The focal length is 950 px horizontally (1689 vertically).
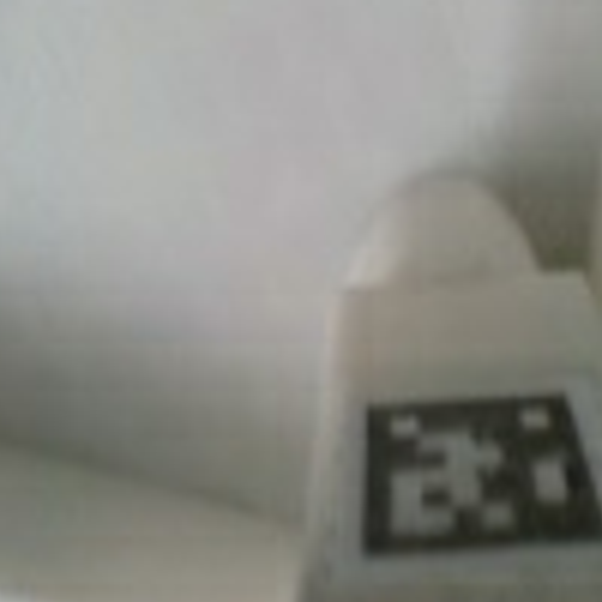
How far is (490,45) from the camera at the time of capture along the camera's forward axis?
0.134 meters

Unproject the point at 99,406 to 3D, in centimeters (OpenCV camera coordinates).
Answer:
(-3.0, 0.9, 14.8)

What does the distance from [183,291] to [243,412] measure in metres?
0.013

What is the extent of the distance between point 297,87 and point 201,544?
0.040 meters

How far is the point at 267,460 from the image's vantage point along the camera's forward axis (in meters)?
0.147

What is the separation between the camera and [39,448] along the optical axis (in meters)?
0.150

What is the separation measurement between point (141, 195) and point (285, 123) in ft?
0.071

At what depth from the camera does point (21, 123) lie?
0.463ft

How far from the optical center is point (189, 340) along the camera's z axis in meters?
0.145

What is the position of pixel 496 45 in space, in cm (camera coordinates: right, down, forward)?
(2.8, -2.0, 13.4)

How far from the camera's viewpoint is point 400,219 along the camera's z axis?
0.439ft

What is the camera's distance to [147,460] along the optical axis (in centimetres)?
14.9

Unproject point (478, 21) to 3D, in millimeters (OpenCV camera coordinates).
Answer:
(25, -22, 133)

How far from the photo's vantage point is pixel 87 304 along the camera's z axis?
0.476 ft

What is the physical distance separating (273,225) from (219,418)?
19 mm

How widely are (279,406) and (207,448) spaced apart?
0.012 metres

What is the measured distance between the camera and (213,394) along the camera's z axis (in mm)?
146
